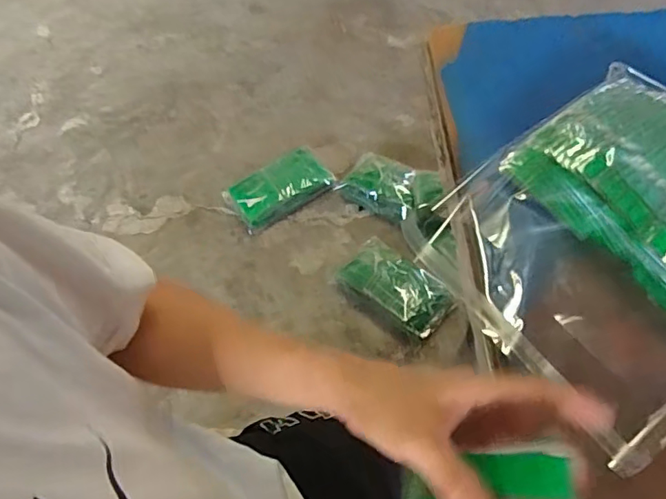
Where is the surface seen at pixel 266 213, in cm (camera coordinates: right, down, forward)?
(-17.4, -9.9, 141.7)

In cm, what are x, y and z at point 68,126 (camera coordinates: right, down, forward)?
(-87.6, -41.2, 179.6)

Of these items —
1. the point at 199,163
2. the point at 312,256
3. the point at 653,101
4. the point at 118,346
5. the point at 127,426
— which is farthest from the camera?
the point at 199,163

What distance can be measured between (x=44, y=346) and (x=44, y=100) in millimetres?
1839

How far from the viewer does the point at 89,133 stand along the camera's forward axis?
1.765 metres

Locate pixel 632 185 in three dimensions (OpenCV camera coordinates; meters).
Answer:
(0.272, -0.058, 0.459)

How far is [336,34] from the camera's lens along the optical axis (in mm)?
1819

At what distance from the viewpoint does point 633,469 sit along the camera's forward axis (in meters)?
0.385

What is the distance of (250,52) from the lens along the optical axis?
1.810 meters

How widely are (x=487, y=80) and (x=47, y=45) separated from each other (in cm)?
192.2

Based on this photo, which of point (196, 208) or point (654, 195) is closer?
point (654, 195)

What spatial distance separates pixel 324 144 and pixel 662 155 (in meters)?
1.210

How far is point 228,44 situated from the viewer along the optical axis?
1.833m

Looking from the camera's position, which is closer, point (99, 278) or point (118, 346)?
point (99, 278)

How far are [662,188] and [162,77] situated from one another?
1.662m

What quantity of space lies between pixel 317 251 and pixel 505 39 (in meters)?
0.858

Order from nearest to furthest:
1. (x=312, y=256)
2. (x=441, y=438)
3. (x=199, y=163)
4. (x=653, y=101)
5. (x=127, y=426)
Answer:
(x=441, y=438) → (x=127, y=426) → (x=653, y=101) → (x=312, y=256) → (x=199, y=163)

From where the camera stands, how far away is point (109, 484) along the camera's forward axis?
28.6cm

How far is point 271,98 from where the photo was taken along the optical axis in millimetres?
1700

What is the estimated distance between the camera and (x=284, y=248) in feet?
4.689

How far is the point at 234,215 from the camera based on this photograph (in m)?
1.481

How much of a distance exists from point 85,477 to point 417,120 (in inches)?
59.83

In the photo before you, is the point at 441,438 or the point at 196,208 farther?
the point at 196,208
